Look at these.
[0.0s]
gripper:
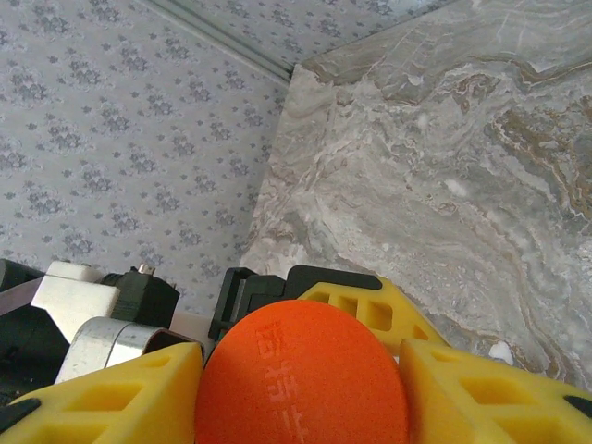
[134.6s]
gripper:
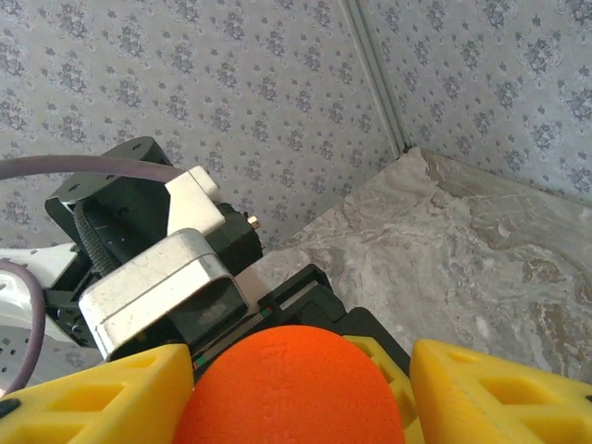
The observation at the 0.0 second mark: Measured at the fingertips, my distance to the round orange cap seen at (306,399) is 18 millimetres.
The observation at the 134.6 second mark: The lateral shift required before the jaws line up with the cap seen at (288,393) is 3 millimetres left.
